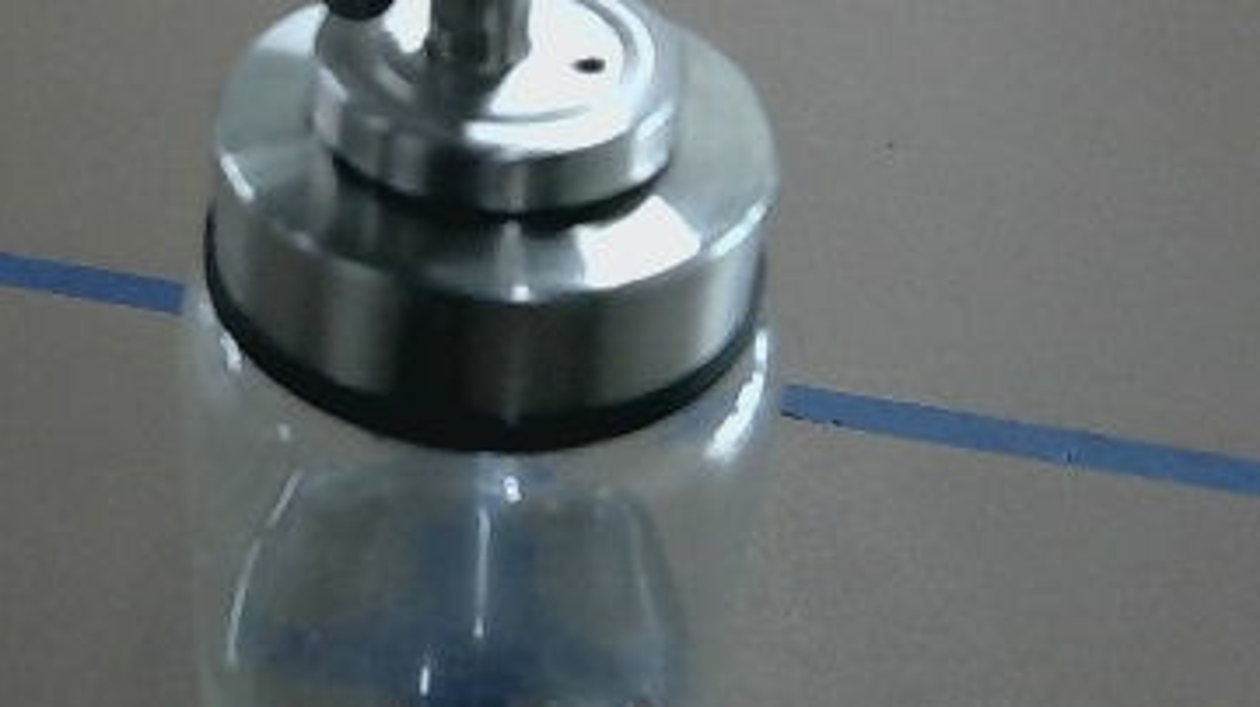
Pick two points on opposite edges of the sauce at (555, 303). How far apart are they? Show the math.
True span ≈ 5.3 cm
Edges: (190, 298), (764, 307)
Apparent span = √((764 - 190)² + (307 - 298)²) = 574 px
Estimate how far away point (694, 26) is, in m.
0.47
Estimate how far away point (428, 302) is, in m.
0.13
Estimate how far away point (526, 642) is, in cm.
15.1
